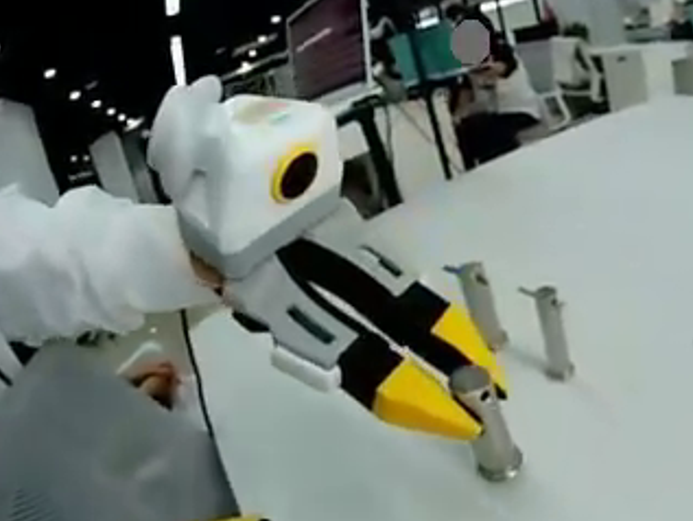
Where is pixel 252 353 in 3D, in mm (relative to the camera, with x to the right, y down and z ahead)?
(-104, 93, 483)

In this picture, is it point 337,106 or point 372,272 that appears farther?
point 337,106

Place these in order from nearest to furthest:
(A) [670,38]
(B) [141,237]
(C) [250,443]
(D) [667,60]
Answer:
(B) [141,237] < (C) [250,443] < (D) [667,60] < (A) [670,38]

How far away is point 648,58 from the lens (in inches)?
101.01

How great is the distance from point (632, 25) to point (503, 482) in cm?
584.1

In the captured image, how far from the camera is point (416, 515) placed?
0.222 m

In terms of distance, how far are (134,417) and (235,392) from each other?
11.5 cm

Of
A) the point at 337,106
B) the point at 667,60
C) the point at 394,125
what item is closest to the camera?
the point at 337,106

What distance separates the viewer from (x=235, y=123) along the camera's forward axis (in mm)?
186

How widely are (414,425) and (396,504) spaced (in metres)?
0.081

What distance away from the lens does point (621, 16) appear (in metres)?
4.279

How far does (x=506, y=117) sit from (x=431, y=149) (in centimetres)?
49.2

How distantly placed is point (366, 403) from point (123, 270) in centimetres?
16.5

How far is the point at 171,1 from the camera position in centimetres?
403.2

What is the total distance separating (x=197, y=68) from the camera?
4.995m

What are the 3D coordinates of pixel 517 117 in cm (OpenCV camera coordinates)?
(89.7, -82.4, 238.5)

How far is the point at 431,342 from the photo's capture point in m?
0.212

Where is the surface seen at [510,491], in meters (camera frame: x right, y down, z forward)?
(0.080, 0.120, 0.208)

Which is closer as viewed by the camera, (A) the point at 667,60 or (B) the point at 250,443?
(B) the point at 250,443

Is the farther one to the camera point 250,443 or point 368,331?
point 250,443

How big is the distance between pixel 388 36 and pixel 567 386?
205.6cm

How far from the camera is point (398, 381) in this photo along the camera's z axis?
0.620ft

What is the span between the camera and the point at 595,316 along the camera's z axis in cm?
30.2
